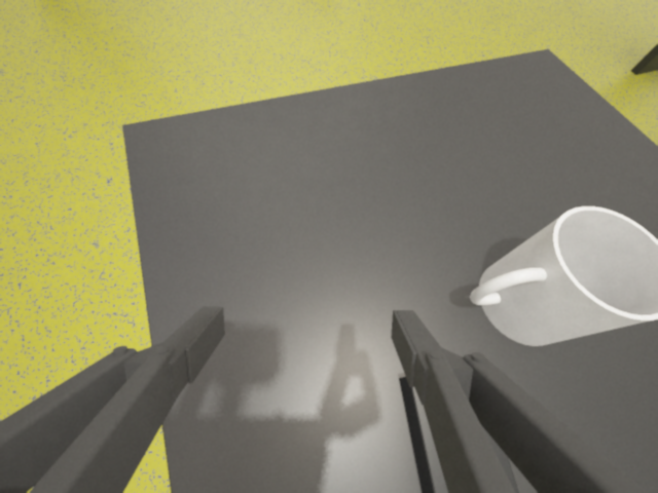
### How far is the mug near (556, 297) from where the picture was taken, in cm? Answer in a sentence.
The mug near (556, 297) appears at a camera distance of 22.5 centimetres.

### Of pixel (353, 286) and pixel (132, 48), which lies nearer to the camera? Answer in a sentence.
Out of pixel (353, 286) and pixel (132, 48), closest to the camera is pixel (353, 286).

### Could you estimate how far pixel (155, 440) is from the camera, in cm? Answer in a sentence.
The range from the camera to pixel (155, 440) is 76.8 centimetres.

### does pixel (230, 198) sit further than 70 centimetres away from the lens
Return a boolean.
False

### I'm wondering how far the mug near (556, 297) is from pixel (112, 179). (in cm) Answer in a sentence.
The vector from pixel (112, 179) to the mug near (556, 297) has a length of 135.1 centimetres.

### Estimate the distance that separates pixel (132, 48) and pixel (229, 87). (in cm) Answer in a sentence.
The Euclidean distance from pixel (132, 48) to pixel (229, 87) measures 55.4 centimetres.

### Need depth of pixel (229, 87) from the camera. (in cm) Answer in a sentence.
The depth of pixel (229, 87) is 140.1 centimetres.

